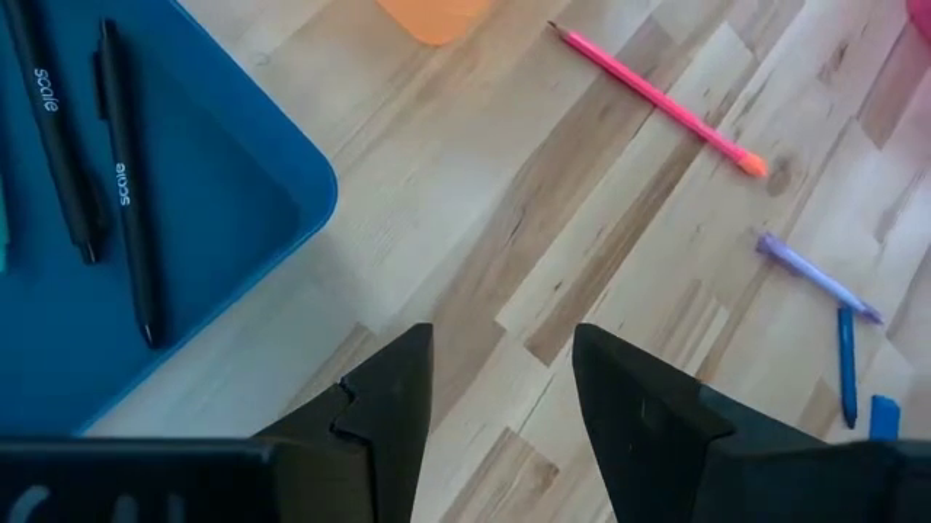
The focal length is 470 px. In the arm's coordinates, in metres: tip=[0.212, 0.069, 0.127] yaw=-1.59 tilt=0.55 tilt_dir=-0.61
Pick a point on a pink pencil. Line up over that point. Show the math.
Pink pencil: pixel (745, 159)
Where the gripper would land: (399, 329)
Error right in the picture ≈ 0.237 m
Error up in the picture ≈ 0.115 m
Picture right, in the arm's axes = (cos(yaw), sin(yaw)) = (cos(-1.59), sin(-1.59)) = (-0.019, -1.000)
Picture up, in the arm's axes = (-sin(yaw), cos(yaw)) = (1.000, -0.019)
Move = error right · picture right + error up · picture up = 0.237 · (-0.019, -1.000) + 0.115 · (1.000, -0.019) = (0.110, -0.239) m
Target = tip + move = (0.212, 0.069) + (0.110, -0.239) = (0.322, -0.170) m
Length of the move = √(0.110² + (-0.239)²) = 0.263 m
Lined up before the move (within 0.02 m)? 0.263 ≥ 0.02, so no
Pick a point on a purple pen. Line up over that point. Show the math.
Purple pen: pixel (771, 247)
Where the gripper would land: (399, 329)
Error right in the picture ≈ 0.261 m
Error up in the picture ≈ 0.054 m
Picture right, in the arm's axes = (cos(yaw), sin(yaw)) = (cos(-1.59), sin(-1.59)) = (-0.019, -1.000)
Picture up, in the arm's axes = (-sin(yaw), cos(yaw)) = (1.000, -0.019)
Move = error right · picture right + error up · picture up = 0.261 · (-0.019, -1.000) + 0.054 · (1.000, -0.019) = (0.049, -0.262) m
Target = tip + move = (0.212, 0.069) + (0.049, -0.262) = (0.261, -0.193) m
Length of the move = √(0.049² + (-0.262)²) = 0.267 m
Lined up before the move (within 0.02 m)? 0.267 ≥ 0.02, so no
